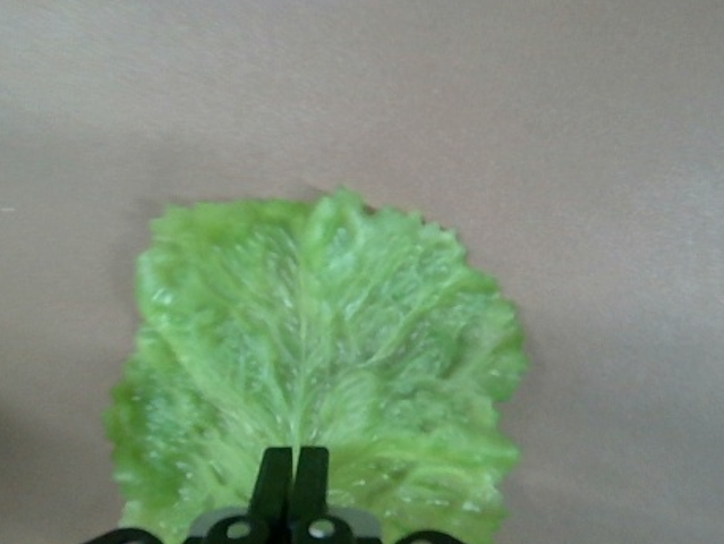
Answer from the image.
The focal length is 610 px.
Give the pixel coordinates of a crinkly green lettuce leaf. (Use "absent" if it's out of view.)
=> column 312, row 364
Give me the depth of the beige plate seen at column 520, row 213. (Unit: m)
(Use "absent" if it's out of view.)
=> absent
